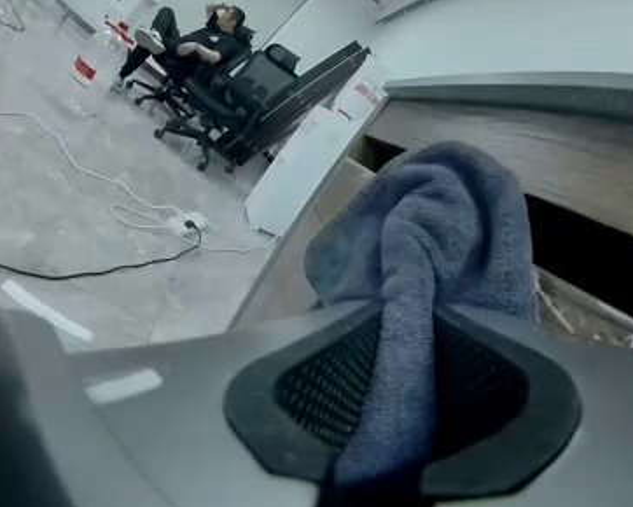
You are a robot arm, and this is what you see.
Prompt: The point at (240, 133) further away than the point at (233, 212)?
Response: Yes

Prompt: At what distance from the camera does the point at (264, 7) appear?
Response: Estimated at 8.2 feet.

Prompt: what's the real distance the point at (240, 133) to the point at (264, 7)
Response: About 6.4 feet apart.

Prompt: Depth estimate for the point at (577, 161), please.
Response: Around 0.2 feet.

